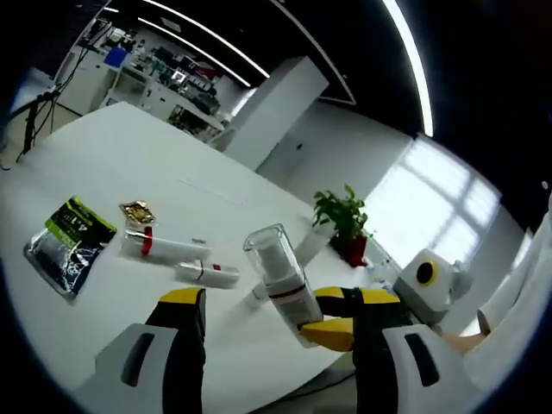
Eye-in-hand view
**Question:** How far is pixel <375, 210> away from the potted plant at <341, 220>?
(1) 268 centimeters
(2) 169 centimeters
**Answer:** 2

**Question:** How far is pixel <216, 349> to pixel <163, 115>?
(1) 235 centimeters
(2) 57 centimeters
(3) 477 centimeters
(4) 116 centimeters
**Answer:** 1

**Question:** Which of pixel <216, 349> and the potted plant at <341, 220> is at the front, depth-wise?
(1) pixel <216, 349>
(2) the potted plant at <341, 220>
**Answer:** 1

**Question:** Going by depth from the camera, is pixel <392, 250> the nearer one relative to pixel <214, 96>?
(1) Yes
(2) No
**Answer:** 1

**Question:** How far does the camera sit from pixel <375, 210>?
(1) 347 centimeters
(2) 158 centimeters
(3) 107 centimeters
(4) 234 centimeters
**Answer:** 4

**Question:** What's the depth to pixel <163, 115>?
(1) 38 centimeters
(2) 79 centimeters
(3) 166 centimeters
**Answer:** 3

